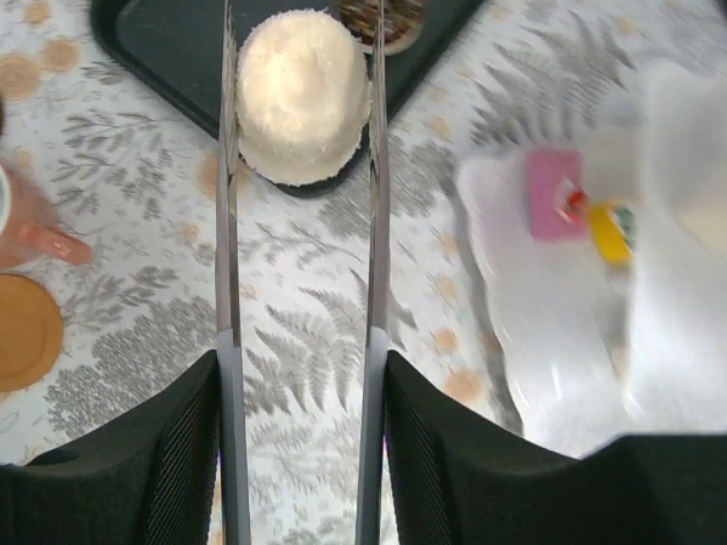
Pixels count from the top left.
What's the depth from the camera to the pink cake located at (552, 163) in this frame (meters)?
Approximately 0.391 m.
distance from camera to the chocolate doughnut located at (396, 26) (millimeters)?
Looks like 404 mm.
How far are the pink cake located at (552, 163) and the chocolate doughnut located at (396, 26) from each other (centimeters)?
Close to 16.0 cm.
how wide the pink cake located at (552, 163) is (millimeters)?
I'd put it at 40 mm.
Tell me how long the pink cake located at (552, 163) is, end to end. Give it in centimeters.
close to 6.8 cm
